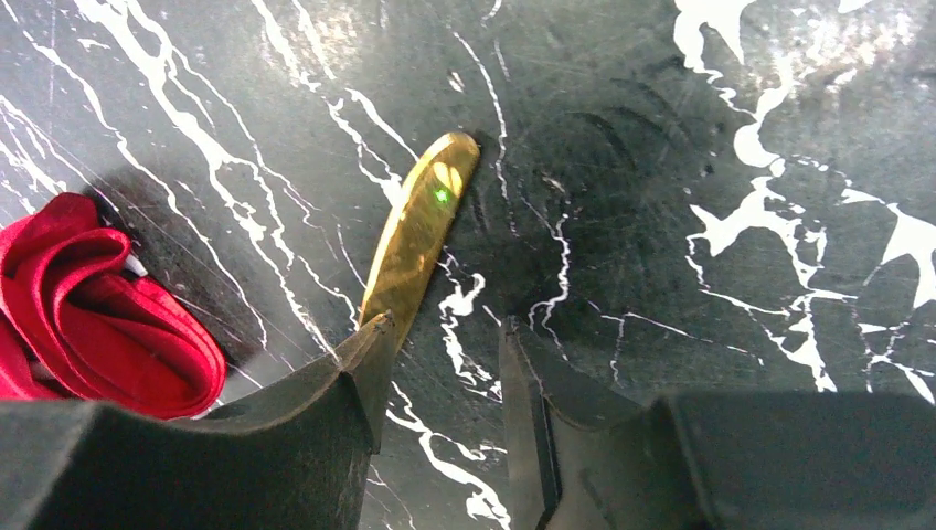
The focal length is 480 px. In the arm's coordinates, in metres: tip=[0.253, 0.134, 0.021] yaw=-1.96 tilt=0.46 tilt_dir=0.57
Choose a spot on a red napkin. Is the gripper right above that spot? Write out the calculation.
Red napkin: pixel (102, 339)
Where the gripper would land: (457, 303)
Offset right in the picture ≈ -0.162 m
Offset up in the picture ≈ -0.048 m
Picture right, in the arm's axes = (cos(yaw), sin(yaw)) = (cos(-1.96), sin(-1.96)) = (-0.379, -0.925)
Picture up, in the arm's axes = (-sin(yaw), cos(yaw)) = (0.925, -0.379)
Move = offset right × picture right + offset up × picture up = -0.162 × (-0.379, -0.925) + (-0.048) × (0.925, -0.379) = (0.017, 0.168) m
Goal = tip + move = (0.253, 0.134) + (0.017, 0.168) = (0.270, 0.302) m
Length of the move = √(0.017² + 0.168²) = 0.169 m
Lined up (within 0.02 m)? 0.169 ≥ 0.02, so no
